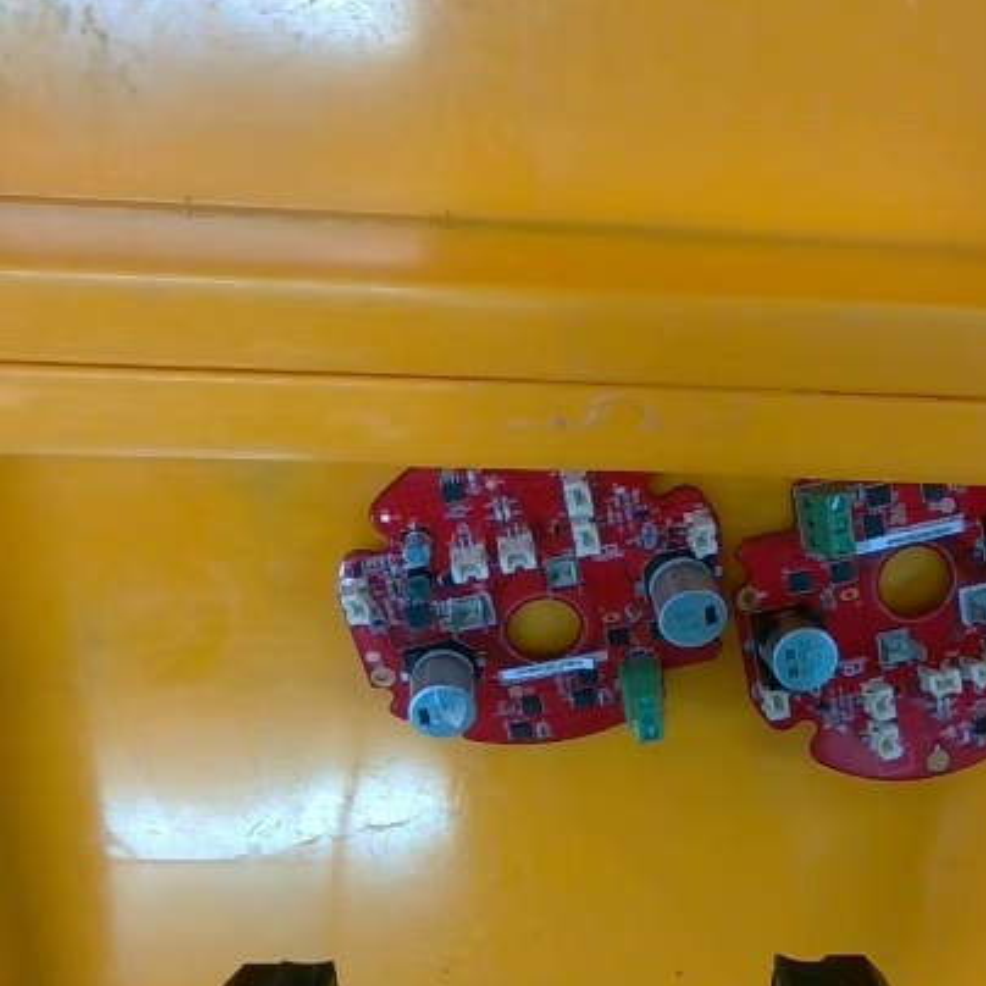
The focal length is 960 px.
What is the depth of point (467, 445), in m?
0.160
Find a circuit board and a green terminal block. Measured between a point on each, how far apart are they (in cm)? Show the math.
Circuit board: at (975, 672), depth: about 24.2 cm
Green terminal block: at (640, 684), depth: about 23.9 cm
Difference in the image plane: about 8.5 cm
Depth difference = 24.2 - 23.9 = 0.3 cm
Total distance = sqrt(difference in the image plane^2 + depth difference^2) = sqrt(8.5^2 + 0.3^2) = 8.5 cm
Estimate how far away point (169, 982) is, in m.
0.284
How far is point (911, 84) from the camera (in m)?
0.203
